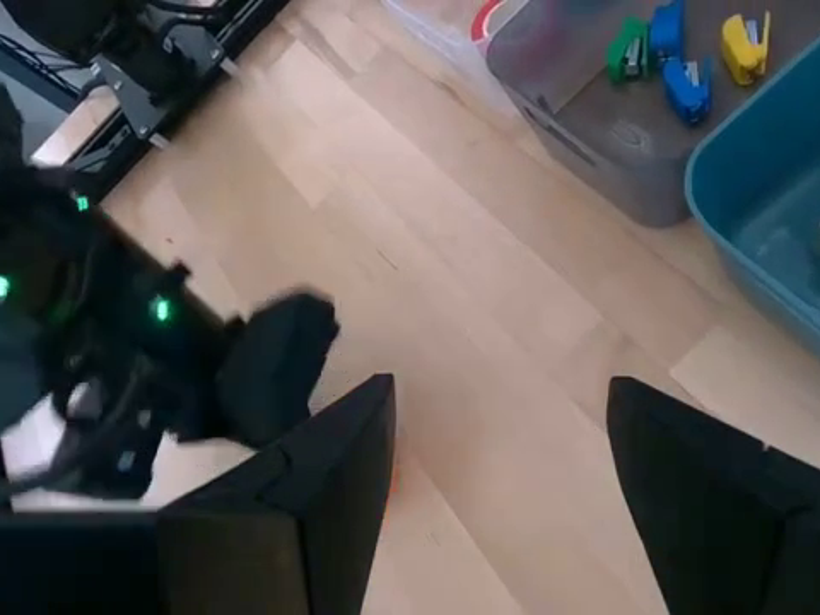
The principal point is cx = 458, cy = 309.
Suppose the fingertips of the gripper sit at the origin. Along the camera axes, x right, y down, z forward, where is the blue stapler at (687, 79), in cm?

(12.7, -15.2, 21.8)

